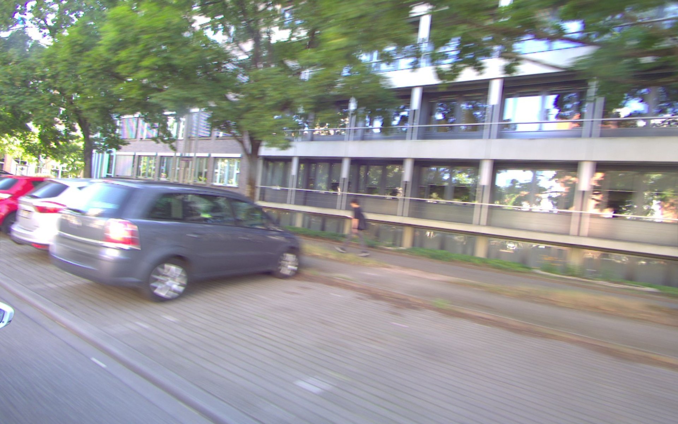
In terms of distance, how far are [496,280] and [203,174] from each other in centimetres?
2491

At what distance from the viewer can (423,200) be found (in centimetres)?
1724

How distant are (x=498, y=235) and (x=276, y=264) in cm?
1183

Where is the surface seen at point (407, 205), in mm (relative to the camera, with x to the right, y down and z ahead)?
(3379, -773, 17679)

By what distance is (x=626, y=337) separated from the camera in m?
5.17

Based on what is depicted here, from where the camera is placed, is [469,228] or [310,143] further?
[310,143]

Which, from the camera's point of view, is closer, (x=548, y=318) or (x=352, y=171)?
(x=548, y=318)

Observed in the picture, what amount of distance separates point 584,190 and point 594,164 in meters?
1.08

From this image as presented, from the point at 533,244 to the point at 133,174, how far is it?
113 ft

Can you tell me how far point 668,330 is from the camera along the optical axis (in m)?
5.63

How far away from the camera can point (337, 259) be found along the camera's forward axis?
9.70 m

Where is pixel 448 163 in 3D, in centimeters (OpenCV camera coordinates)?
(557, -288, 1791)

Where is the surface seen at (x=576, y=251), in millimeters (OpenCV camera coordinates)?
(9951, 1209, 14667)

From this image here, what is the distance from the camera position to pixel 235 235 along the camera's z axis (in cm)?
575

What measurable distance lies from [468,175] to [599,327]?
500 inches

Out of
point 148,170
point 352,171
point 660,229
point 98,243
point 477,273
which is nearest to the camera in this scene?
point 98,243

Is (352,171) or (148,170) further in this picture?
(148,170)

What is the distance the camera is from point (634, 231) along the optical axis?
1383 centimetres

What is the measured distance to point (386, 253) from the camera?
12.7 metres

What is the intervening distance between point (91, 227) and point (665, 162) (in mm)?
17091

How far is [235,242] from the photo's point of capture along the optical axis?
572 cm

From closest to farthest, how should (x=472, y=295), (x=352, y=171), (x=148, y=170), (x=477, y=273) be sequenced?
(x=472, y=295), (x=477, y=273), (x=352, y=171), (x=148, y=170)

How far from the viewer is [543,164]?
1561 cm
